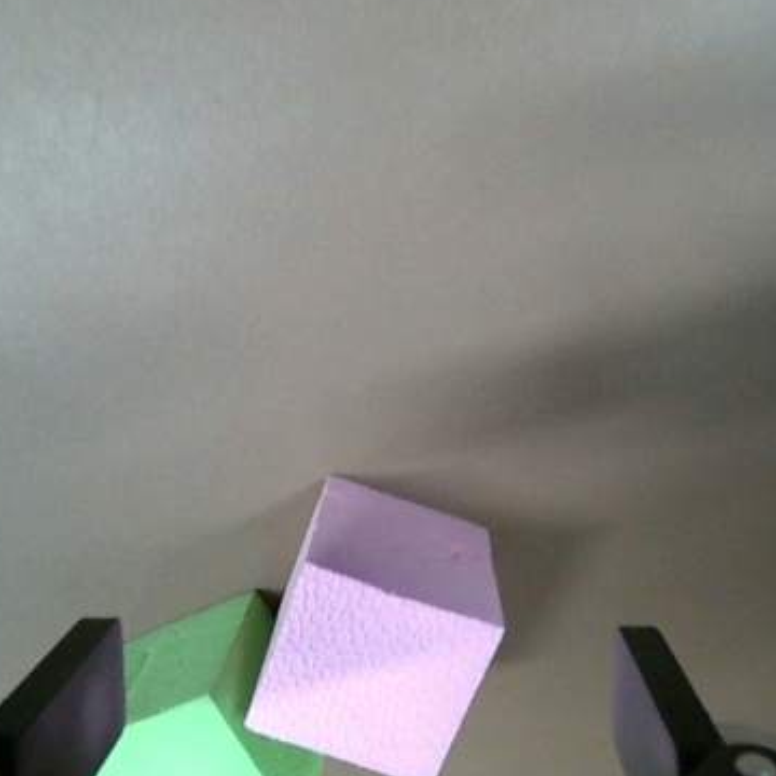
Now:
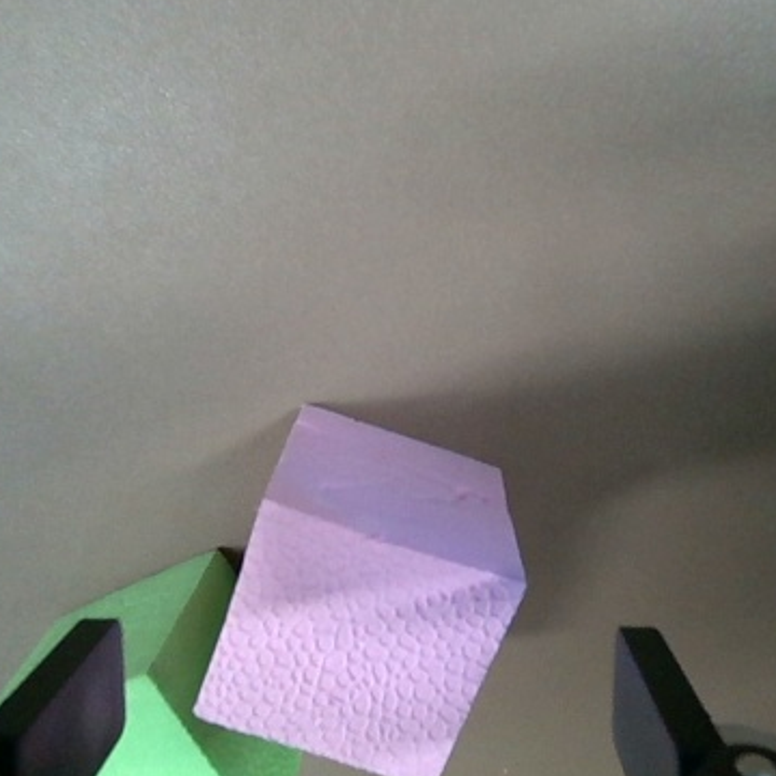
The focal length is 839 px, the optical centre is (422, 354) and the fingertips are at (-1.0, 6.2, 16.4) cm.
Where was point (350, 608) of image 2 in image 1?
[368, 645]
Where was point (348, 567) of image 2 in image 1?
[366, 614]
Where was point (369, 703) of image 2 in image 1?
[382, 719]
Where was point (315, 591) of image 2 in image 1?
[342, 632]
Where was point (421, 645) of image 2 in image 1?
[423, 674]
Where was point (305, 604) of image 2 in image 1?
[334, 642]
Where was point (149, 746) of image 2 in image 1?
[206, 752]
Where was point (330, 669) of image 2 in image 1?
[353, 692]
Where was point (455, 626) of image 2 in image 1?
[450, 660]
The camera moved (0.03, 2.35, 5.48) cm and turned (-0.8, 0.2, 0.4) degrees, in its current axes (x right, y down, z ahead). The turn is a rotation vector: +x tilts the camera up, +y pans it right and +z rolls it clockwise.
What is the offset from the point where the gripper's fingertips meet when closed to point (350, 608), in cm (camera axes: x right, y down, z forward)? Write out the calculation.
In image 1: (368, 645)
Lens distortion: small
Without the rotation = (368, 645) rotated by (0.8, -0.2, -0.4) degrees = (367, 632)
Parallax in y = 632 - 608 = 24 px
Pixels from centre = 632 - 354 = 278 px
Depth = (focal length * move down - pixels from centre * move ahead) / parallax = (839 * 2.35 - 278 * 5.48) / 24 = (1971.65 - 1523.44) / 24 = 448.21 / 24 = 18.7 cm
Right of the camera = (x - centre x) * depth / focal length = (350 - 422) * 18.7 / 839 = -1.6 cm
Down from the camera = (y - centre y) * depth / focal length = (608 - 354) * 18.7 / 839 = 5.7 cm
Offset = (right, down, depth) - fingertips = (-1.6, 5.7, 18.7) - (-1.0, 6.2, 16.4) = (-0.6, -0.5, 2.3) cm
Between the fingers? no
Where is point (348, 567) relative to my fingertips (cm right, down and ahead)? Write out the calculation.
In image 1: (366, 614)
Lens distortion: small
Without the rotation = (366, 614) rotated by (0.8, -0.2, -0.4) degrees = (365, 602)
Parallax in y = 602 - 567 = 35 px
Pixels from centre = 602 - 354 = 248 px
Depth = (focal length * move down - pixels from centre * move ahead) / parallax = (839 * 2.35 - 248 * 5.48) / 35 = (1971.65 - 1359.04) / 35 = 612.61 / 35 = 17.5 cm
Right of the camera = (x - centre x) * depth / focal length = (348 - 422) * 17.5 / 839 = -1.5 cm
Down from the camera = (y - centre y) * depth / focal length = (567 - 354) * 17.5 / 839 = 4.4 cm
Offset = (right, down, depth) - fingertips = (-1.5, 4.4, 17.5) - (-1.0, 6.2, 16.4) = (-0.5, -1.8, 1.1) cm
Between the fingers? maybe
